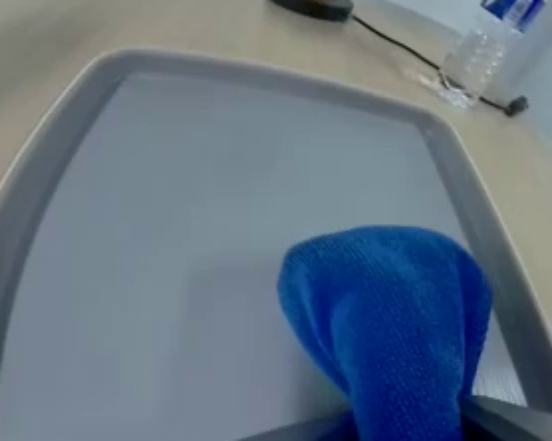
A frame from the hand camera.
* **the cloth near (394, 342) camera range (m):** 0.085
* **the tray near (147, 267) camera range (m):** 0.131
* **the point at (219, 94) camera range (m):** 0.209
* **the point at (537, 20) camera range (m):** 0.555
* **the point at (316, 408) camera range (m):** 0.101
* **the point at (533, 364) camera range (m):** 0.103
